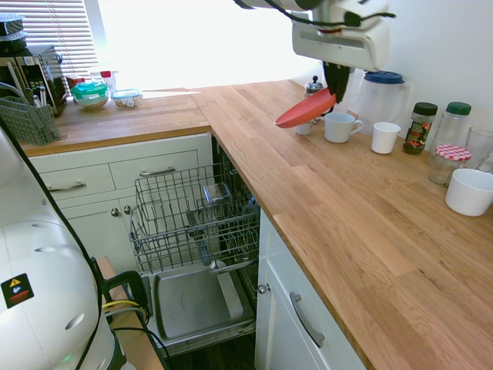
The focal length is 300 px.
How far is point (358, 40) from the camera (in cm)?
51.6
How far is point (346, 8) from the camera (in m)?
0.482
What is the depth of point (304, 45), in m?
0.609
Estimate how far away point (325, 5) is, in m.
0.492
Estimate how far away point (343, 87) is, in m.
0.629
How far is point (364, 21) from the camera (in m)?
0.471
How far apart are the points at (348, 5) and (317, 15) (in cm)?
5.2
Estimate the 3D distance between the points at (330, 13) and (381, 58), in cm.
11.7
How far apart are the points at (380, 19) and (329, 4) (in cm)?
9.1
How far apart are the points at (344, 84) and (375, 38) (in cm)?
14.1
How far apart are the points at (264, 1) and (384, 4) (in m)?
0.196
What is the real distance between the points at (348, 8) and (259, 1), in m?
0.145
